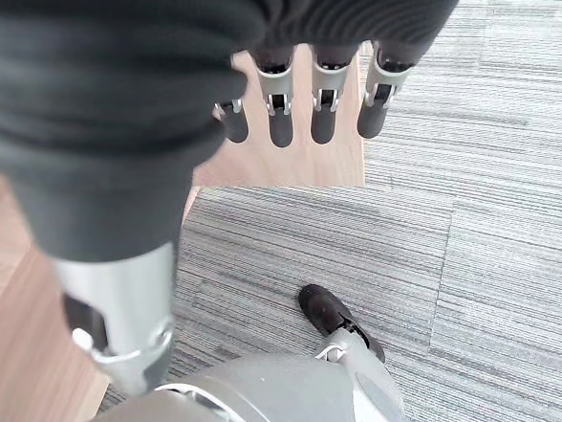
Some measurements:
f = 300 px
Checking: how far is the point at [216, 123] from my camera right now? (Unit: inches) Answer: Around 2.5in.
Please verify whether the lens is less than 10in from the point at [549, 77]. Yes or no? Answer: No.
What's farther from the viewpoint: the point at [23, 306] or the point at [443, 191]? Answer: The point at [443, 191].
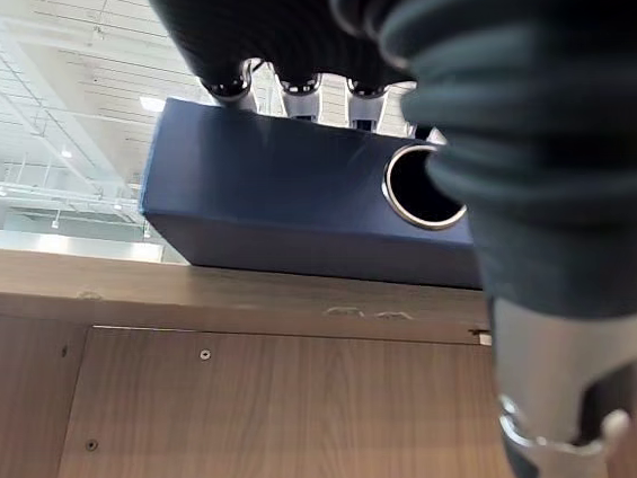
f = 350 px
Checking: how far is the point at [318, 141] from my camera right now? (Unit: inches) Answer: Around 5.9in.
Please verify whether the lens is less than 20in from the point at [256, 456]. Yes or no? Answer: Yes.
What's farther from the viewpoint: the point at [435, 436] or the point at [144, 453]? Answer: The point at [435, 436].
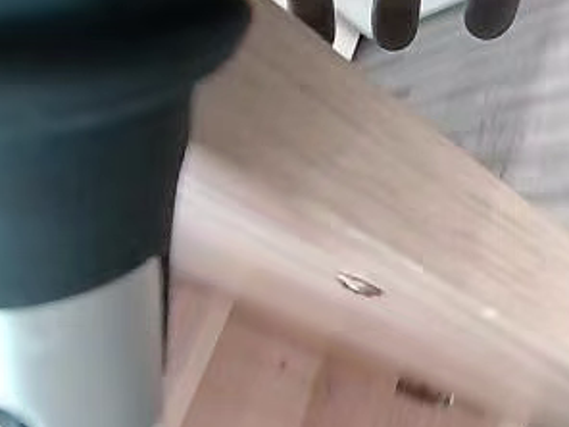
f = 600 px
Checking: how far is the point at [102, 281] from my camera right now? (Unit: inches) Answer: Around 2.8in.
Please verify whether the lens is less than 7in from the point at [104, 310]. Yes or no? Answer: Yes.
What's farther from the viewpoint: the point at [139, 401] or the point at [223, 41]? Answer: The point at [139, 401].
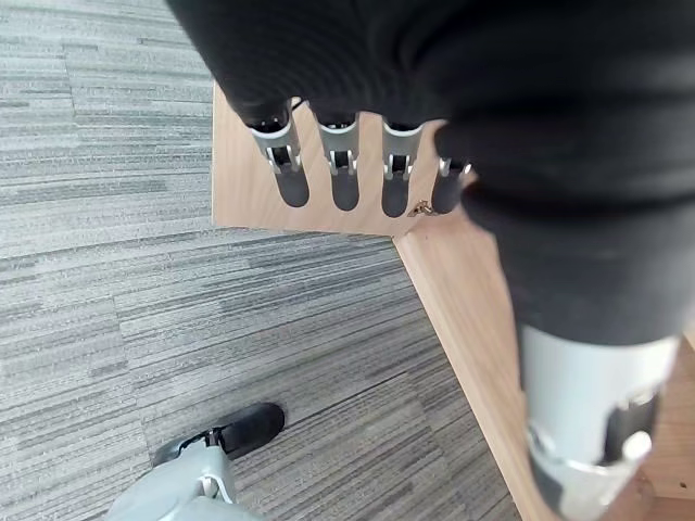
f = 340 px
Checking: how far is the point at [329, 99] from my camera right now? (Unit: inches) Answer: Around 3.1in.
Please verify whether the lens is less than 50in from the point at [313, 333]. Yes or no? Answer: Yes.
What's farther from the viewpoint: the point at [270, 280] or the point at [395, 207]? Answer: The point at [270, 280].
